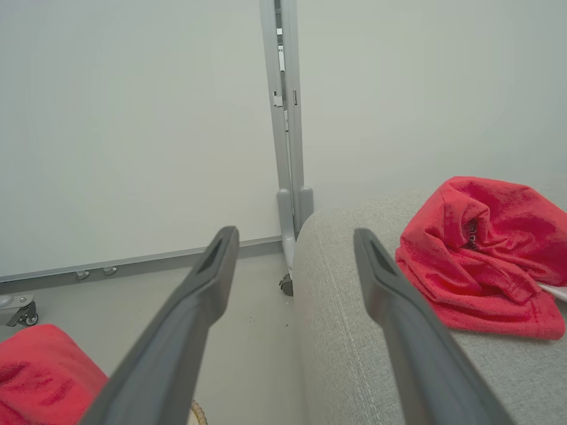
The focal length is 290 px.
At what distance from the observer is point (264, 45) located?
2.204ft

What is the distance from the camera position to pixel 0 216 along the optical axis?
756 mm

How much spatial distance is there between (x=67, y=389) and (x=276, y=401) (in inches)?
15.67

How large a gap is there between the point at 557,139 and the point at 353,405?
108.0 cm

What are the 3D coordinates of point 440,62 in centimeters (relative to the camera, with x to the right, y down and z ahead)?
(40.4, -38.5, 72.8)

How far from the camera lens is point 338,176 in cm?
83.9

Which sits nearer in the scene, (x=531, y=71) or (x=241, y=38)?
(x=241, y=38)

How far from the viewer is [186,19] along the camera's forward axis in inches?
24.61

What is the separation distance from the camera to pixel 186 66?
668 mm

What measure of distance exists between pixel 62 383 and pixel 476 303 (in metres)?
0.367

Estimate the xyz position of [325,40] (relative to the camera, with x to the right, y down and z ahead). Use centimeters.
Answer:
(9.9, -40.9, 67.9)

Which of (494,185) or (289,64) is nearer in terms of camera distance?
(494,185)

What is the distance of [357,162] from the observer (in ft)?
2.709

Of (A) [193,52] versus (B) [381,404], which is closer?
(B) [381,404]

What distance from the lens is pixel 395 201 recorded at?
0.454 m

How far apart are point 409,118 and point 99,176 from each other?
0.843 m

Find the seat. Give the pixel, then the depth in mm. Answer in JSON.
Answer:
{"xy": [498, 377], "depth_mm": 208}

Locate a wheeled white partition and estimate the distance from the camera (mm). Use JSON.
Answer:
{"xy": [285, 118], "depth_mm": 753}

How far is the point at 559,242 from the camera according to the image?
232 millimetres

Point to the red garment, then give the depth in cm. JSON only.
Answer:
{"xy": [491, 260], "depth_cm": 25.0}
